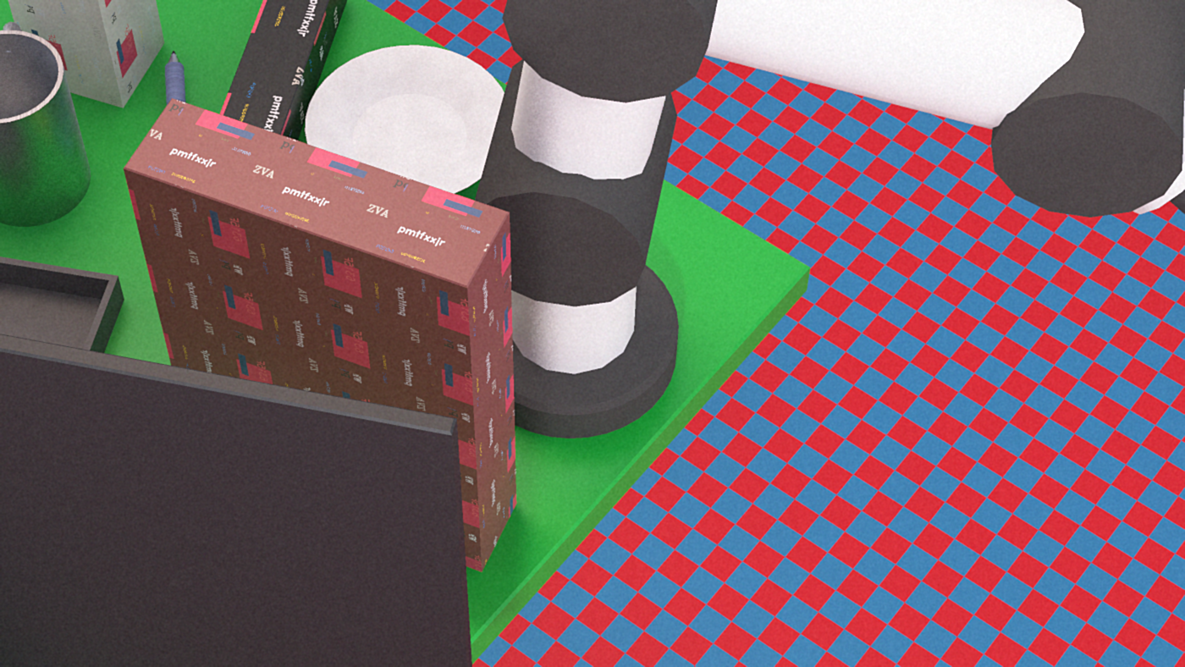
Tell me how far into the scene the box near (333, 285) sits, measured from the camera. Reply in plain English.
Relative to the camera, the box near (333, 285) sits at a depth of 1.19 m.
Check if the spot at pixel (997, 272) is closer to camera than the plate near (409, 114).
No.
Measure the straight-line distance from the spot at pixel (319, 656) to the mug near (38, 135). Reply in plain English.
A string stretched from the spot at pixel (319, 656) to the mug near (38, 135) would measure 0.54 m.
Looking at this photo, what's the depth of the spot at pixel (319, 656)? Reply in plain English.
The picture puts the spot at pixel (319, 656) at a depth of 1.05 m.
